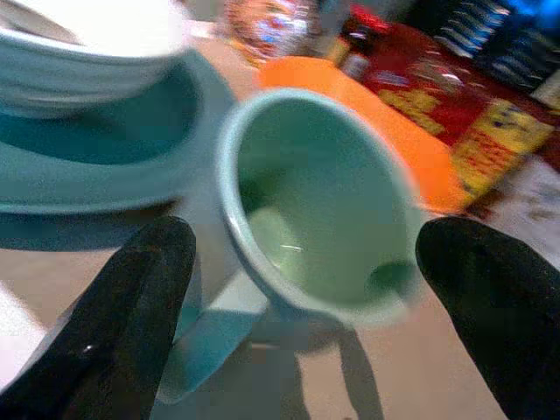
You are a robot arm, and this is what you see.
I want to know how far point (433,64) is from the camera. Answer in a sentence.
The distance between the camera and point (433,64) comes out to 338mm.
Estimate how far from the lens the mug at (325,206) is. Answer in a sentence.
Relative to the camera, the mug at (325,206) sits at a depth of 146mm.
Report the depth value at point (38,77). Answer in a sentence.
Point (38,77) is at a depth of 126mm.
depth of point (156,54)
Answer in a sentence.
The camera sees point (156,54) at a depth of 148mm.
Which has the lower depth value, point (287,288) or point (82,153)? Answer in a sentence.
Point (287,288) and point (82,153) differ in depth, and the closer of them is point (287,288).
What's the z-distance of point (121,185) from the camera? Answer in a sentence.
The distance from the camera to point (121,185) is 168mm.
